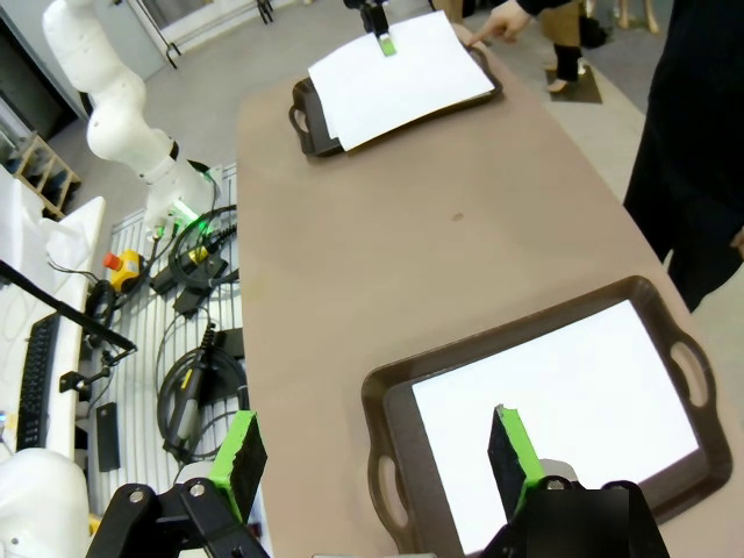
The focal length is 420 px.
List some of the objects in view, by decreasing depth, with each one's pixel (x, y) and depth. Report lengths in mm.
1. wooden shelf: [37, 158], 2579 mm
2. brown tray: [306, 115], 831 mm
3. black keyboard: [35, 384], 770 mm
4. white paper sheet: [365, 94], 751 mm
5. brown tray: [395, 426], 478 mm
6. white paper sheet: [594, 394], 429 mm

